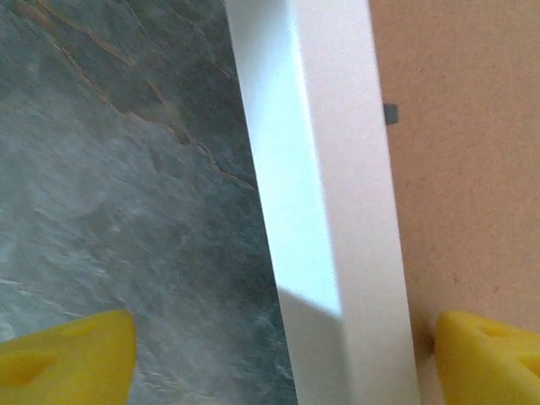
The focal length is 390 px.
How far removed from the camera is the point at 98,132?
14.6cm

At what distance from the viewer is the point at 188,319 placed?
0.163 metres

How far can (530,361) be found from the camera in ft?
0.228

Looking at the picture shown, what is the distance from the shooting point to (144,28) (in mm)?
147

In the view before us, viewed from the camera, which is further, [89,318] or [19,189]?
[19,189]

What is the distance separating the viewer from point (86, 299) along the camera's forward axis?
150 mm

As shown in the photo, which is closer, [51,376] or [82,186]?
[51,376]

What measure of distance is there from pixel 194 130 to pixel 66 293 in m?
0.079

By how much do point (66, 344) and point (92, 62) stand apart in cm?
10.8

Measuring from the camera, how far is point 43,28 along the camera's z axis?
137 mm

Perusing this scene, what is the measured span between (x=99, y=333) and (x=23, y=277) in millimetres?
82

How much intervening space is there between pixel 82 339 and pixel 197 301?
86 mm

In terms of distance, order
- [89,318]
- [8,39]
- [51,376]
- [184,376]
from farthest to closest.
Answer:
[184,376], [8,39], [89,318], [51,376]

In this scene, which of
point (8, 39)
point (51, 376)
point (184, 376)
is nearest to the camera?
point (51, 376)

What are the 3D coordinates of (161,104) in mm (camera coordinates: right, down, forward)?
(-43, -39, 152)

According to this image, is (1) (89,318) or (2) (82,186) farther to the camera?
(2) (82,186)

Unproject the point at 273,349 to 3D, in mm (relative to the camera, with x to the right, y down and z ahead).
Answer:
(2, 66, 176)

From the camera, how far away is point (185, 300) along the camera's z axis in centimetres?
16.2

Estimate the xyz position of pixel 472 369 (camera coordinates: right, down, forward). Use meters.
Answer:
(0.040, 0.033, 0.076)

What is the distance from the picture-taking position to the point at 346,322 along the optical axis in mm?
64

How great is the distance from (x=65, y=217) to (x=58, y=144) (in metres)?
0.027

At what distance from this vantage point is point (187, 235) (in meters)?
0.160
